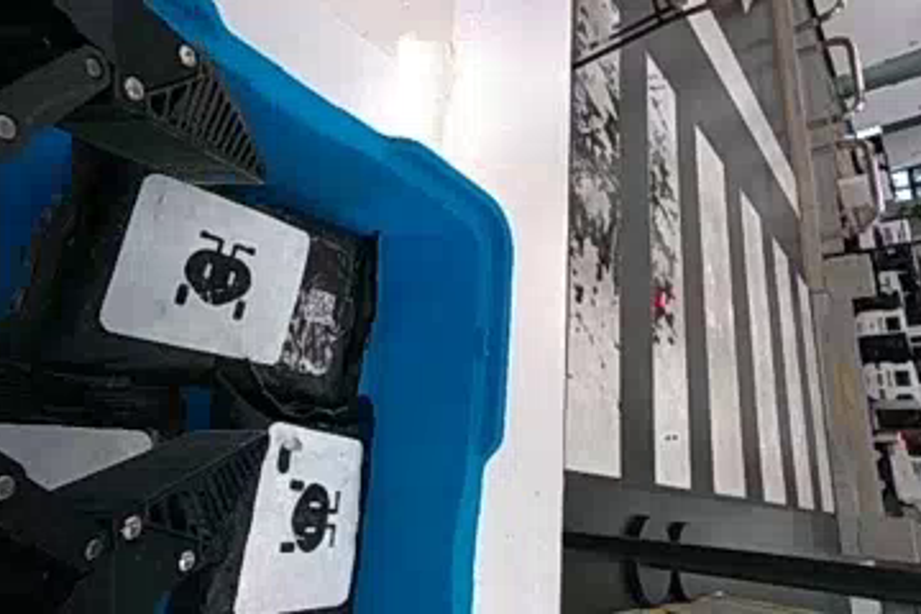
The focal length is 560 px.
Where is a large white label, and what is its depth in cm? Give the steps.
Pixel: (144, 295)
Opposite edges: (122, 248), (295, 304)
Span in the image = sqrt((295 - 122)^2 + (304 - 248)^2) = 182 px
Physical span: about 6.5 cm
Depth = focal length * physical span / span in the image = 560 * 6.5 / 182 = 20.0 cm
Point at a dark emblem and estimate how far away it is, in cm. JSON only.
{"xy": [218, 275], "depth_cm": 20.5}
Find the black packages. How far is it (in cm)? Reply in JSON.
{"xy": [349, 275], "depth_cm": 25.7}
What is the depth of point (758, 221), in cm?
430.3
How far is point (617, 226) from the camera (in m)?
2.384
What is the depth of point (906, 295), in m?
5.743
